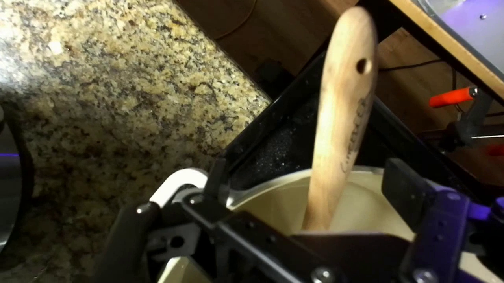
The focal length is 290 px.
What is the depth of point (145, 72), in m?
0.32
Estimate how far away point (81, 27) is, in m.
0.32
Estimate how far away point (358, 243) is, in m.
0.09
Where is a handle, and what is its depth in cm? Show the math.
Pixel: (351, 65)
Edges: (318, 116), (366, 122)
Apparent span = √((366 − 318)² + (122 − 116)²) = 48 px
Physical span ≈ 2.1 cm
Depth = focal length × physical span ÷ apparent span = 290 × 2.1 ÷ 48 = 12.7 cm
